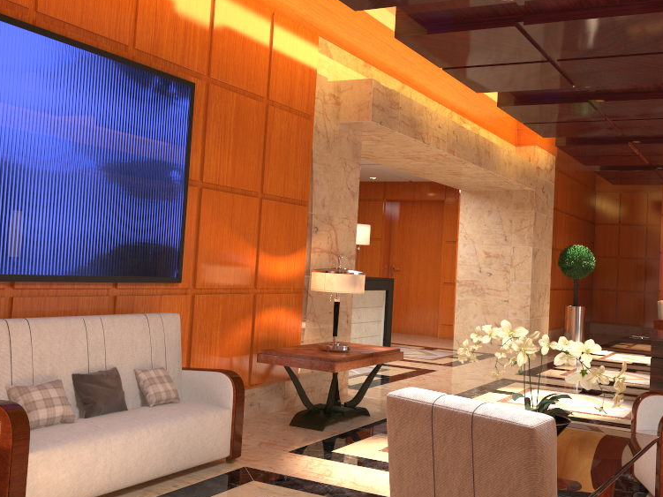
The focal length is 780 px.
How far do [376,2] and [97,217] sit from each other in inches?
101

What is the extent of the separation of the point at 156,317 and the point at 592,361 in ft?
30.3

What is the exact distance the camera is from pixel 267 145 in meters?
6.60

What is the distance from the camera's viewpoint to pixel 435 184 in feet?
49.9

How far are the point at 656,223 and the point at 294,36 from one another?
46.3 feet

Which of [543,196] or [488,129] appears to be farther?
[543,196]

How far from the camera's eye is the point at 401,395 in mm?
2386

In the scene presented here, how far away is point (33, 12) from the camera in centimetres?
451

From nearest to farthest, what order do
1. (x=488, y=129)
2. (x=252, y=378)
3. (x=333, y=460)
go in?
(x=333, y=460)
(x=252, y=378)
(x=488, y=129)

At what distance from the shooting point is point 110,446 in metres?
4.17

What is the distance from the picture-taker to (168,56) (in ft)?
18.0

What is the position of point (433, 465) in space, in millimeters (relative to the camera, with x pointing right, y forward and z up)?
(295, 2293, -630)

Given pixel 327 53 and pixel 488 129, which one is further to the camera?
pixel 488 129

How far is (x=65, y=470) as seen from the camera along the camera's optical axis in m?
3.91

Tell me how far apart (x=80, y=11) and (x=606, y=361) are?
1044cm

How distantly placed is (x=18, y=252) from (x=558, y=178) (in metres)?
13.0

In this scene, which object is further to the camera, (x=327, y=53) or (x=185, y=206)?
(x=327, y=53)

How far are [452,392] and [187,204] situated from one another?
4.18 m

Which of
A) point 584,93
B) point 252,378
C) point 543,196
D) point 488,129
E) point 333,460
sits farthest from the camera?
point 543,196

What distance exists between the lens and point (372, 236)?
15843mm

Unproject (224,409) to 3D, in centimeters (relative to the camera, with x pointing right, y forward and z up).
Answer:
(-68, 505, -102)

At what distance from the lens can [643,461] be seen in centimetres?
489

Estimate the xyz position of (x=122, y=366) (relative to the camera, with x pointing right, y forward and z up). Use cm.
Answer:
(-127, 481, -72)
